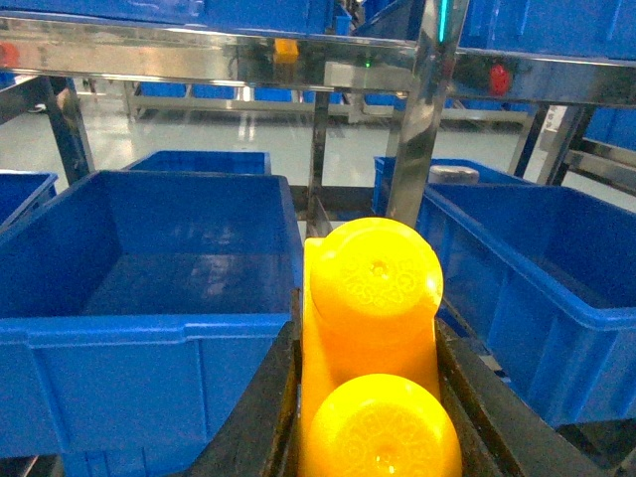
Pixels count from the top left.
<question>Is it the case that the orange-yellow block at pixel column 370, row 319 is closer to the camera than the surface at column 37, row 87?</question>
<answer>yes</answer>
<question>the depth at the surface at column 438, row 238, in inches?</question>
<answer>30.6 in</answer>
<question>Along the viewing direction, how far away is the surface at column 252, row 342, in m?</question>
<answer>0.369 m</answer>
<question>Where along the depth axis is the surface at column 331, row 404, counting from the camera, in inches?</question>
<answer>2.8 in</answer>
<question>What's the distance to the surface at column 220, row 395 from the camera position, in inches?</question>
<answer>15.6 in</answer>
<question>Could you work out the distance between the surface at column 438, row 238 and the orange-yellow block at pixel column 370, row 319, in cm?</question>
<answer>73.2 cm</answer>
